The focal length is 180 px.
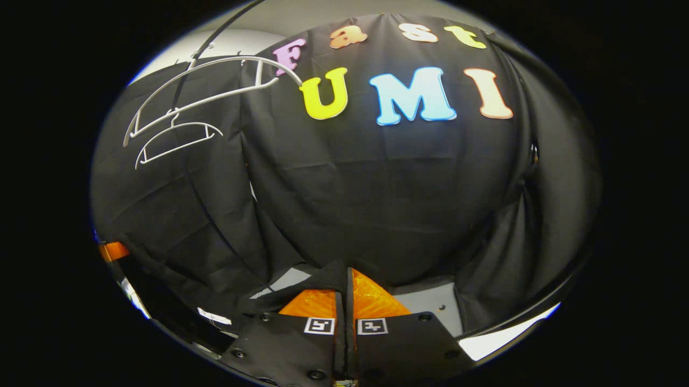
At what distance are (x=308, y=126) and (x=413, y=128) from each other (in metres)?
0.502

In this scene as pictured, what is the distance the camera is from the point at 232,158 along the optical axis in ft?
2.908

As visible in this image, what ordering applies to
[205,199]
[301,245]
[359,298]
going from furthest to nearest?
[301,245]
[205,199]
[359,298]

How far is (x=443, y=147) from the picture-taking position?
1.889 feet

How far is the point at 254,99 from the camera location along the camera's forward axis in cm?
81.9

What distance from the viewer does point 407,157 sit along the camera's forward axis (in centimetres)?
64.9

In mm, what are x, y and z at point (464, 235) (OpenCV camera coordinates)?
(576, 210, 679)

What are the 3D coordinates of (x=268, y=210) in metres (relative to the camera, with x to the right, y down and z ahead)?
(-0.493, 0.091, 1.010)

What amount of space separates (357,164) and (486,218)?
0.694 meters

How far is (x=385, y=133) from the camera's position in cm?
65.8

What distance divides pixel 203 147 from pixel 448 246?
4.838 feet

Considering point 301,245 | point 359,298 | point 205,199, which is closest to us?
point 359,298

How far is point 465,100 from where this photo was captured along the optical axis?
1.522 ft

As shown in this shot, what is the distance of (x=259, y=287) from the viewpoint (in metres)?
1.033

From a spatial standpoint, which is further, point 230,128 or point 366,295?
point 230,128

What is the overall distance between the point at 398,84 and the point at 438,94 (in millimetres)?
182

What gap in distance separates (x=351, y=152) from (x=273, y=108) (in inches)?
23.23

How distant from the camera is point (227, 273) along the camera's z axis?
0.838 meters

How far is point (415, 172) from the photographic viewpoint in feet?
2.139

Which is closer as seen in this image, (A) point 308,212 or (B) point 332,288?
(B) point 332,288

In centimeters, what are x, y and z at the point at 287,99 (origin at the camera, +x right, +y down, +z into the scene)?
(-33.0, -62.9, 78.1)

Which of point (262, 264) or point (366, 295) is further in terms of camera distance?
point (262, 264)

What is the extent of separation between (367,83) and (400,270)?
1083mm
